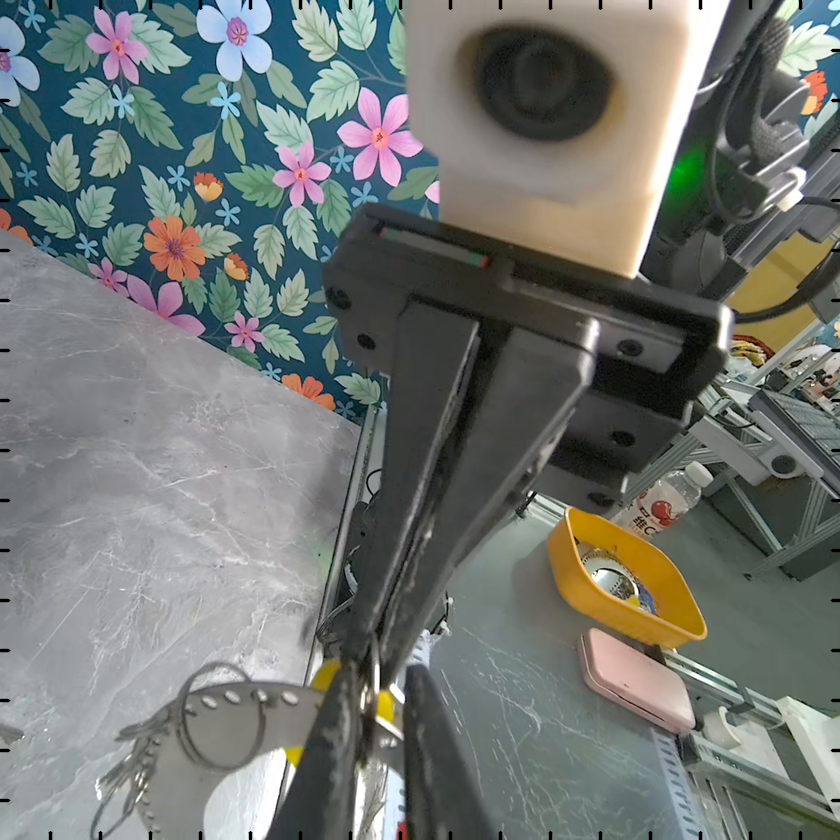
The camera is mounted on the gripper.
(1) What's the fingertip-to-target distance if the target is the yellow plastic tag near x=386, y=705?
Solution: 15 millimetres
